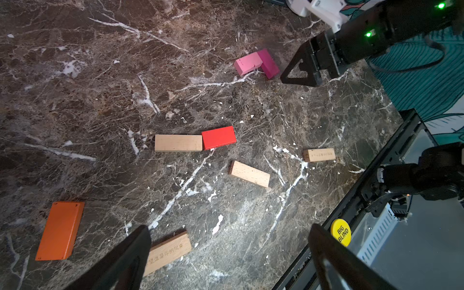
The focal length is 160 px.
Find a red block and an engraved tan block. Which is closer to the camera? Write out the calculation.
Red block: at (219, 137), depth ~ 29.1 cm
Engraved tan block: at (168, 250), depth ~ 23.0 cm
Depths: 23.0 < 29.1
Answer: engraved tan block
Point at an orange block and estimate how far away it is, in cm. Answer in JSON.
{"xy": [60, 231], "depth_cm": 19.9}
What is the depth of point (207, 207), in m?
0.273
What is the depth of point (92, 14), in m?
0.283
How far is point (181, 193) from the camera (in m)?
0.265
